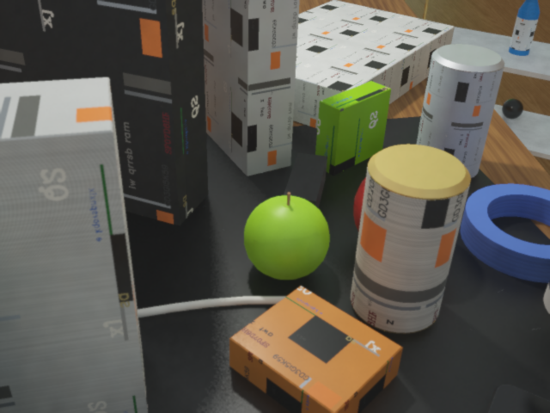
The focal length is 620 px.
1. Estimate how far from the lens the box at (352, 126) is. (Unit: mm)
613 millimetres
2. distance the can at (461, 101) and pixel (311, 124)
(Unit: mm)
192 millimetres
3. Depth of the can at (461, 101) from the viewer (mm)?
573 millimetres
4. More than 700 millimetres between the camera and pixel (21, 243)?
no
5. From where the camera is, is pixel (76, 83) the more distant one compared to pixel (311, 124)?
no
